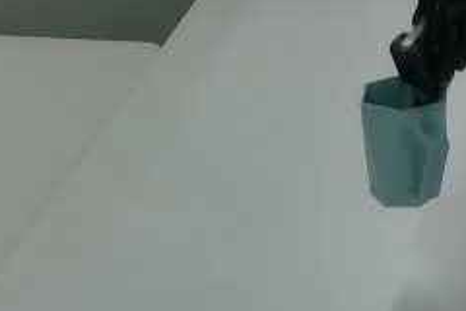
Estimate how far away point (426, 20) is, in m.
1.030
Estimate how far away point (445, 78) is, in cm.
110.3
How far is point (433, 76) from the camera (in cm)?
108.0
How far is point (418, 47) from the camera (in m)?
1.029
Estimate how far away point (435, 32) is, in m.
1.042
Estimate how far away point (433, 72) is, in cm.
107.8
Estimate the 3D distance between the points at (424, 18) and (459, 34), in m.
0.051
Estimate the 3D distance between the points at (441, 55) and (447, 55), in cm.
0.6
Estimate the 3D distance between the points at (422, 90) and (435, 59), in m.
0.038
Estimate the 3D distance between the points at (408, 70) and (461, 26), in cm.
5.9
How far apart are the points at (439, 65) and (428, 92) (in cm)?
3.1
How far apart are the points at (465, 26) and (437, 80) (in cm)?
5.3
